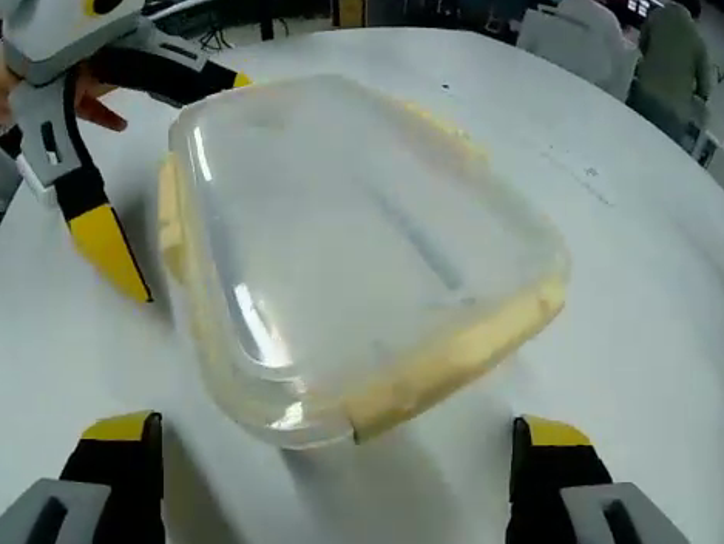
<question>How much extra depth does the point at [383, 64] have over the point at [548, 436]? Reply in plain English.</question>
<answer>33.9 centimeters.</answer>
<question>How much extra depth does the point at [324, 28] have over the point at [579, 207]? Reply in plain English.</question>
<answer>369.1 centimeters.</answer>
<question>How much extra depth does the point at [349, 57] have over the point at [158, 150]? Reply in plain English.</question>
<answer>19.1 centimeters.</answer>
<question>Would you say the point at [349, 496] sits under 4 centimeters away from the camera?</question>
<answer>nope</answer>
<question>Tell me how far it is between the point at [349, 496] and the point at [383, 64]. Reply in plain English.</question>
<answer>Roughly 51.6 centimeters.</answer>
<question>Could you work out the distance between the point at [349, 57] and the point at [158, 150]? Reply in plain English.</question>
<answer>I'd say 34.7 centimeters.</answer>
